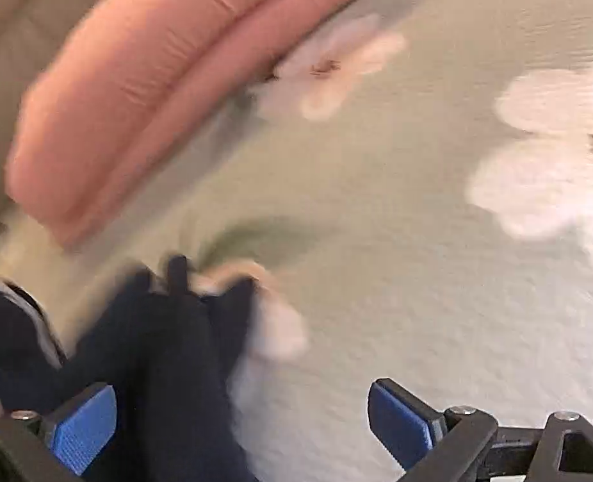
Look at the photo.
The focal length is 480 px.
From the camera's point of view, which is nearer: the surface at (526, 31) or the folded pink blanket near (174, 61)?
the surface at (526, 31)

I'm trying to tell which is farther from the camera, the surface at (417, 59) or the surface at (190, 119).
the surface at (190, 119)

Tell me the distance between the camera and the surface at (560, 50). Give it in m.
0.354 m

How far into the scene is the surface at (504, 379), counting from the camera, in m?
0.240 m

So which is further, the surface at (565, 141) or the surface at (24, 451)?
the surface at (565, 141)

